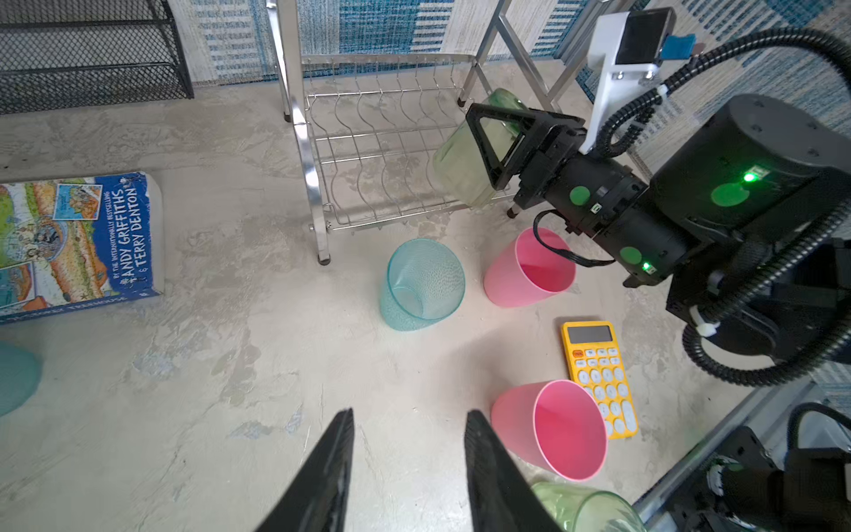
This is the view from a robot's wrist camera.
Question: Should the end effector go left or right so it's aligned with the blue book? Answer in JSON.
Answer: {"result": "left"}

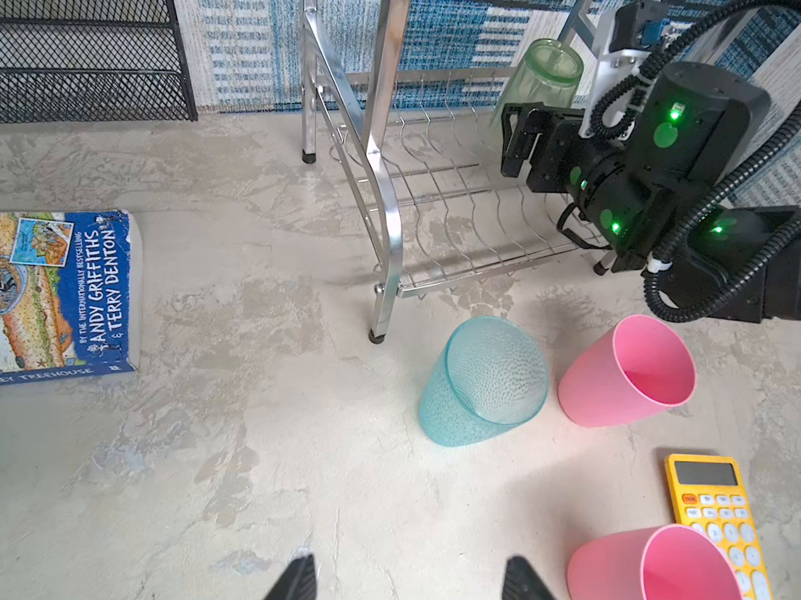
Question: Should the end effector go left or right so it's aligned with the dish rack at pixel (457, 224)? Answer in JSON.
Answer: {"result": "right"}

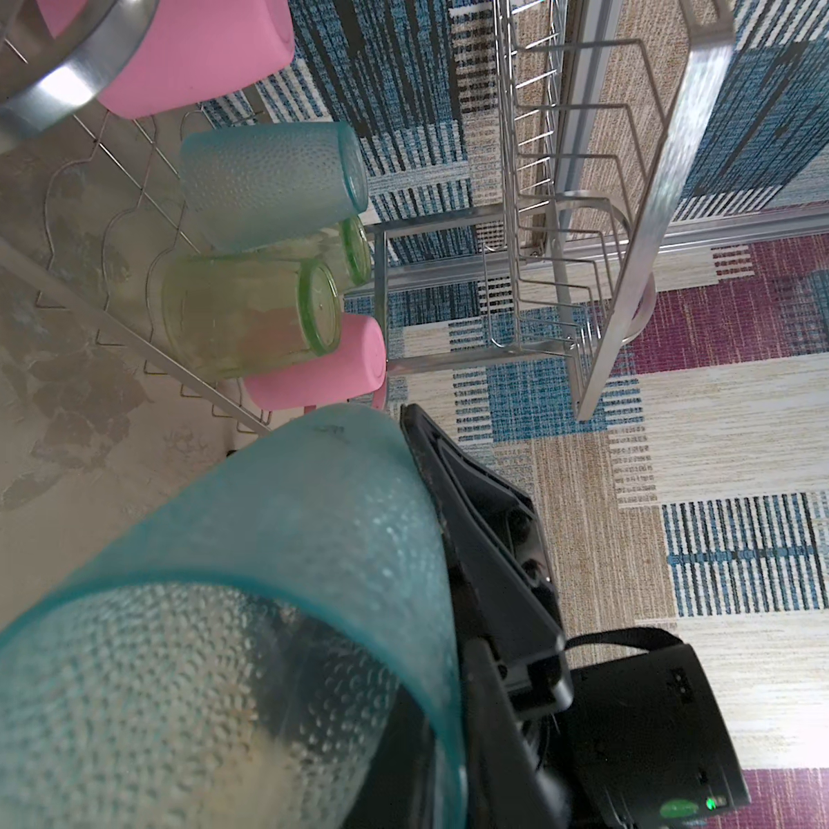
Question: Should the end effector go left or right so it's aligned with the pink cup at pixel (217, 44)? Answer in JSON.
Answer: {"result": "left"}

